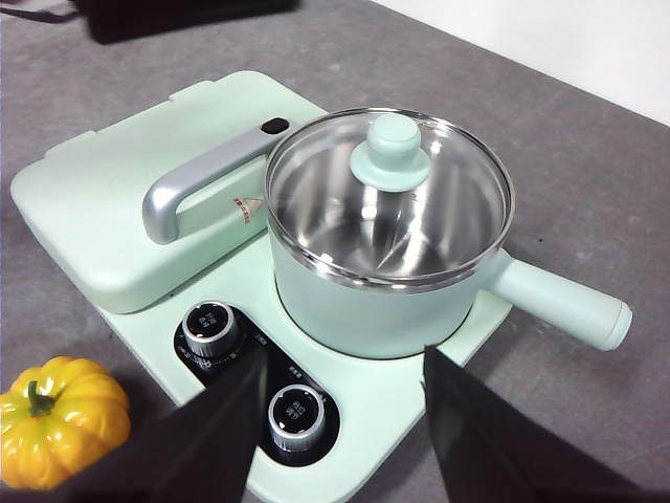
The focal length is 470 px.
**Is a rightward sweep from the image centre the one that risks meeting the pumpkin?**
No.

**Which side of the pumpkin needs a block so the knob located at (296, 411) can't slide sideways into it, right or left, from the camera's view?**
Right.

